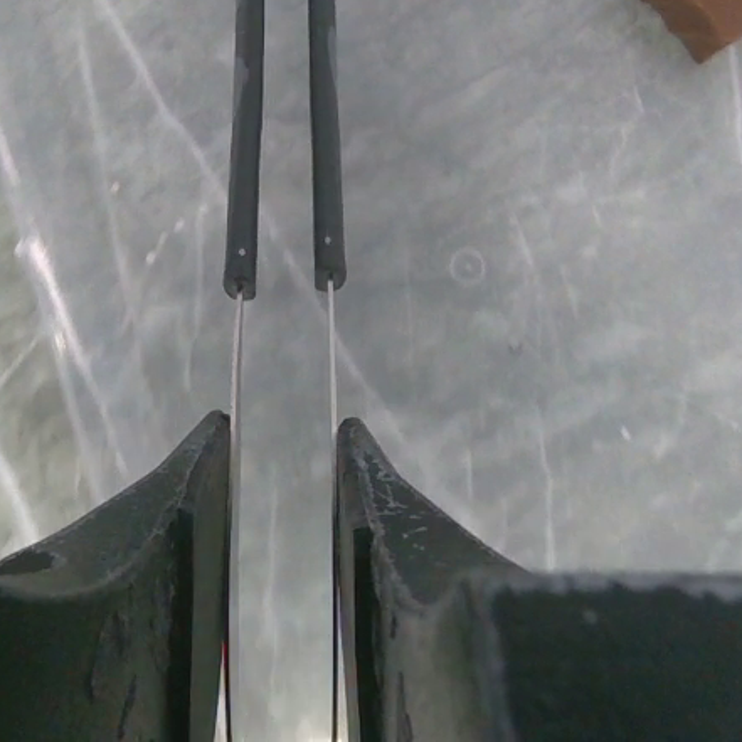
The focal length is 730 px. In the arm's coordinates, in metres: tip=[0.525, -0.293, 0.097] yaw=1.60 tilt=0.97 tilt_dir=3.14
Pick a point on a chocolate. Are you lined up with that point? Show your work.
Chocolate: at (710, 5)
Where the gripper would land, going straight down: (288, 419)
Offset right in the picture ~ 0.120 m
Offset up in the picture ~ 0.121 m
Picture right, in the arm's axes = (cos(yaw), sin(yaw)) = (cos(1.60), sin(1.60)) = (-0.029, 1.000)
Picture up, in the arm's axes = (-sin(yaw), cos(yaw)) = (-1.000, -0.029)
Move = offset right * picture right + offset up * picture up = 0.120 * (-0.029, 1.000) + 0.121 * (-1.000, -0.029) = (-0.124, 0.116) m
Target = tip + move = (0.525, -0.293) + (-0.124, 0.116) = (0.401, -0.177) m
Length of the move = sqrt((-0.124)**2 + 0.116**2) = 0.170 m
Lined up (within 0.02 m)? 0.170 >= 0.02, so no
